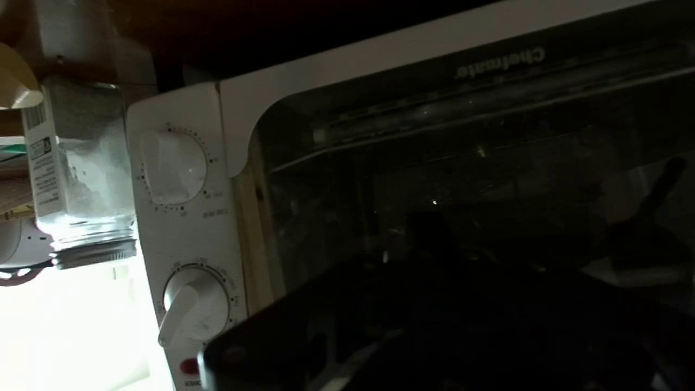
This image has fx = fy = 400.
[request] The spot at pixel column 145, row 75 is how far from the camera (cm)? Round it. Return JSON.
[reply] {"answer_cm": 25}
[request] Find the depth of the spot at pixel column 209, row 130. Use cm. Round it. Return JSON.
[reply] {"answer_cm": 21}
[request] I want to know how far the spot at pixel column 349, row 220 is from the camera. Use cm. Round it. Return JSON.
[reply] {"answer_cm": 36}
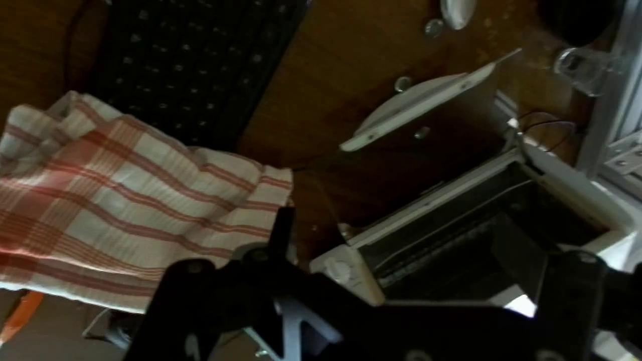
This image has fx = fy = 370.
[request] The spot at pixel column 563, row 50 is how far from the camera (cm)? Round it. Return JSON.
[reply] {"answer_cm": 49}
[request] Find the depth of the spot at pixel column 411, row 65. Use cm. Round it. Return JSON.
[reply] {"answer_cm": 42}
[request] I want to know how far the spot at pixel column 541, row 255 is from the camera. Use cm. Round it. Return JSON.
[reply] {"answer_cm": 13}
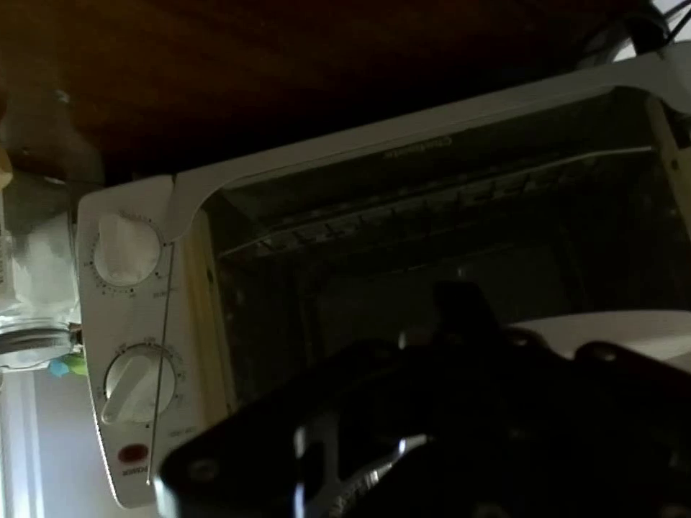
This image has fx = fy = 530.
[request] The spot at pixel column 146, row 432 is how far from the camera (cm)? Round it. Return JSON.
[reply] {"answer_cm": 28}
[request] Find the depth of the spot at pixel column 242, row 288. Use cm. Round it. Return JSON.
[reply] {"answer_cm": 35}
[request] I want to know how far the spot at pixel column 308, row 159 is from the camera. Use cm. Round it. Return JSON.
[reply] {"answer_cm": 30}
